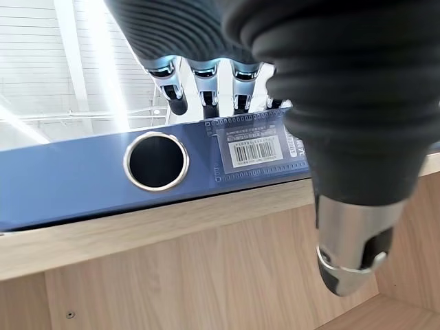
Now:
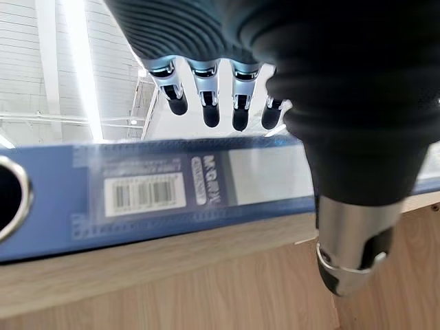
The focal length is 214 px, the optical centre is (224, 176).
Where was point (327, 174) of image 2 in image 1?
on the gripper
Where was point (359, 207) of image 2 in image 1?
on the gripper
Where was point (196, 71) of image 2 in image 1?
on the gripper
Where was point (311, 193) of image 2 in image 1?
hidden
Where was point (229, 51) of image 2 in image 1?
on the gripper
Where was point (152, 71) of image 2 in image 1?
on the gripper
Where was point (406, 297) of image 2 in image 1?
out of view
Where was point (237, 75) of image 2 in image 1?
on the gripper
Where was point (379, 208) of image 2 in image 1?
on the gripper
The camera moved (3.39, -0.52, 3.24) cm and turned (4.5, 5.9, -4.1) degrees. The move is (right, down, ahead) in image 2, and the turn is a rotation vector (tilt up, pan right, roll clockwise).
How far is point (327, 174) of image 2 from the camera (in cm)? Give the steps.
Match in image 1: it moves with the camera, so can't triangulate
Estimated depth ≈ 5.9 cm
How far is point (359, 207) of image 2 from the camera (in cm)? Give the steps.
Match in image 1: it moves with the camera, so can't triangulate
Estimated depth ≈ 6.0 cm
